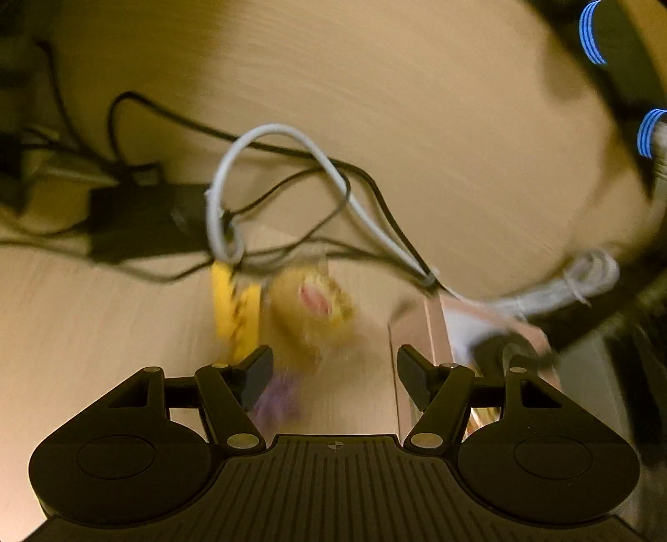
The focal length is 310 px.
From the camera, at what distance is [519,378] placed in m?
0.080

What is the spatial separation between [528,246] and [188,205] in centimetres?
34.2

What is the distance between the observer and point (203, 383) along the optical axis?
8.2cm

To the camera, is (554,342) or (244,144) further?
(554,342)

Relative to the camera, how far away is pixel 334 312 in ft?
0.726

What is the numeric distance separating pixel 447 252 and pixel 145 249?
282mm

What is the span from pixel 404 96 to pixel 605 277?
314 millimetres

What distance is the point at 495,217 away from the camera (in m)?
0.281

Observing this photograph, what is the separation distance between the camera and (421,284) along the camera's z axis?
0.345 metres

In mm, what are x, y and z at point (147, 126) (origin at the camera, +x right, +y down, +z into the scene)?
(-158, -123, 206)

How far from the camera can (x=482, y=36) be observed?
6.27 inches

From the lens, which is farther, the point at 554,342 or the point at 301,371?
the point at 554,342

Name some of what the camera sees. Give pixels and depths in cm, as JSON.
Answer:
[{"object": "black power brick", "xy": [142, 221], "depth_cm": 19.3}]

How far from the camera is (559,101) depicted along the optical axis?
0.188 m

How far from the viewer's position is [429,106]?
0.204 meters

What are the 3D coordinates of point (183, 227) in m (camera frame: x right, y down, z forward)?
(-0.115, -0.035, 0.214)

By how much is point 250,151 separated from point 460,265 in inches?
9.62

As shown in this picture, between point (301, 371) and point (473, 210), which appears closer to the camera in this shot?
point (301, 371)
